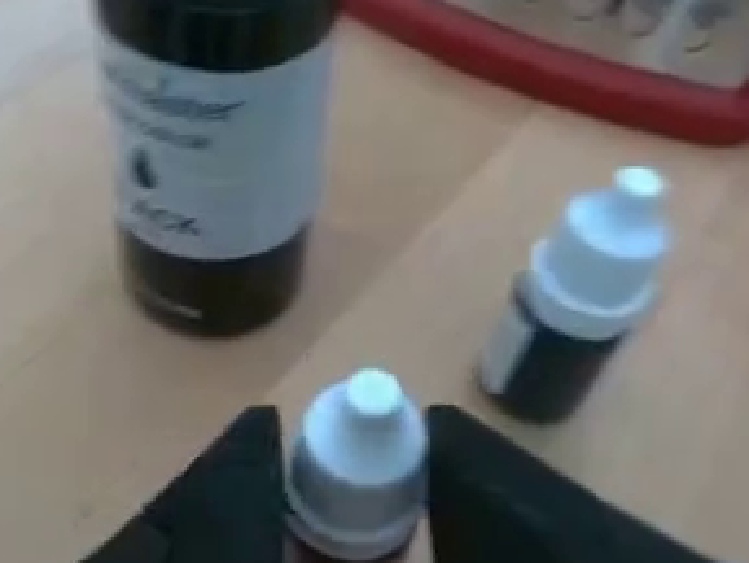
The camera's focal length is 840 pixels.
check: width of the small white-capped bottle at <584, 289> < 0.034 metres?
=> Yes
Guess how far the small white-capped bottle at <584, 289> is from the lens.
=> Around 0.121 metres
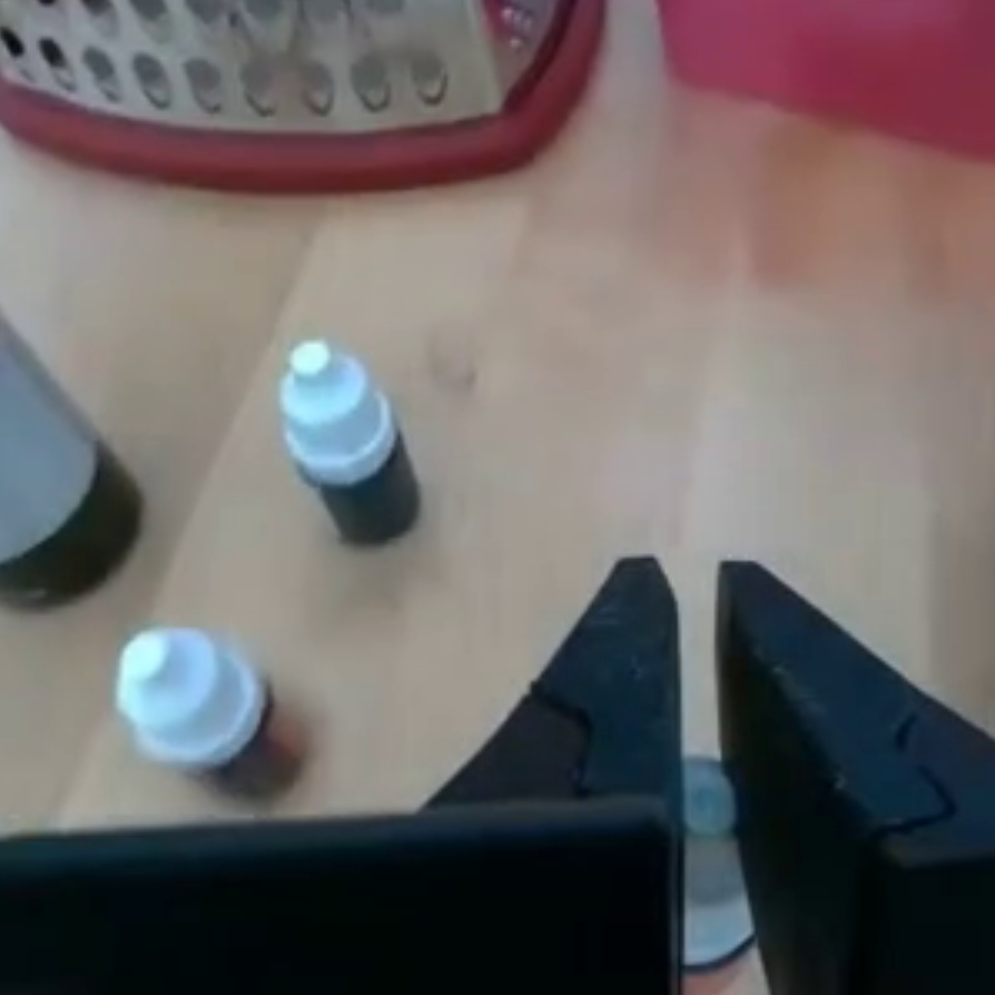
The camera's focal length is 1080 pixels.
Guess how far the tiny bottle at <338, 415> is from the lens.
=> Around 0.173 metres
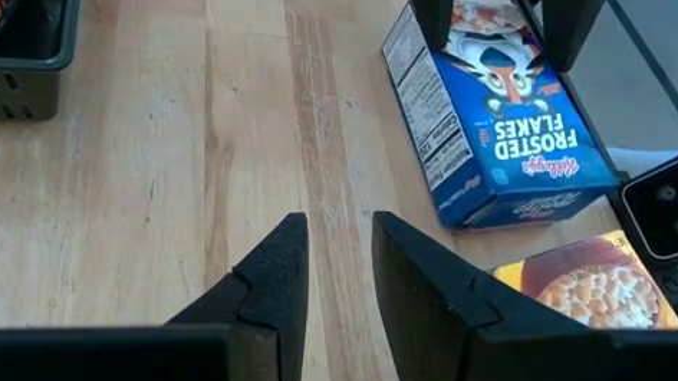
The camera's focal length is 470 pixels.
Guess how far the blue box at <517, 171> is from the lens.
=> Around 0.205 metres
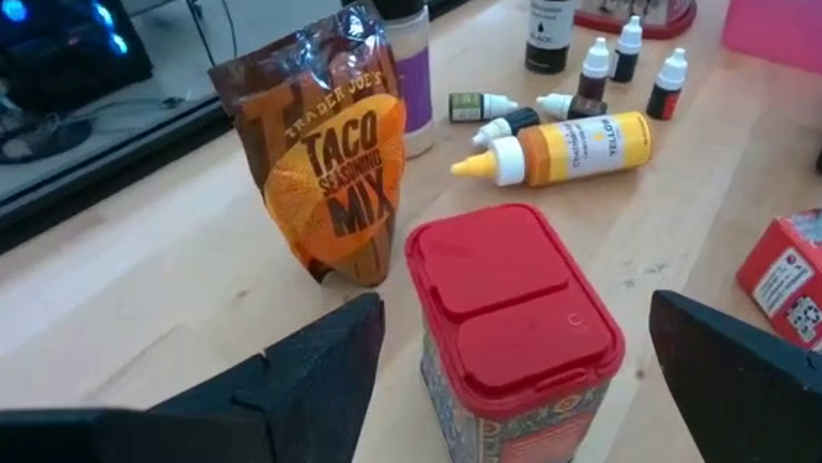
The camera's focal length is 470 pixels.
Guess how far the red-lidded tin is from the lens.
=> Around 0.116 metres
